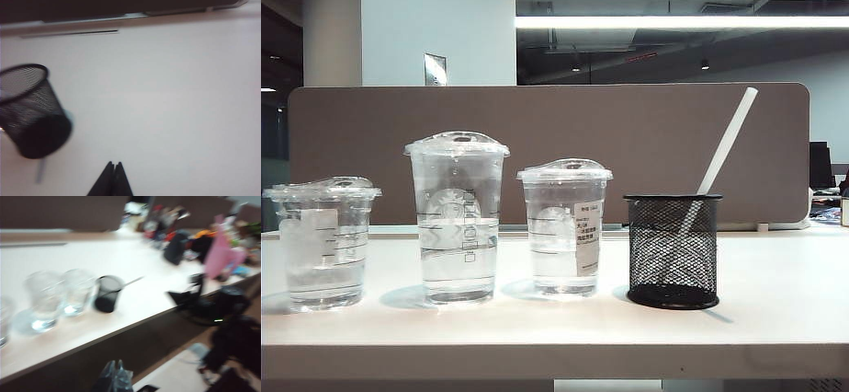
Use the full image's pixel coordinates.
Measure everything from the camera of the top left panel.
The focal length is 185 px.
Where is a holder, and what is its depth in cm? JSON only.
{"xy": [35, 112], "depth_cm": 23.2}
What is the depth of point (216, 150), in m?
0.229
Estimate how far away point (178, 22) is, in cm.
62.0
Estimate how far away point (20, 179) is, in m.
0.234
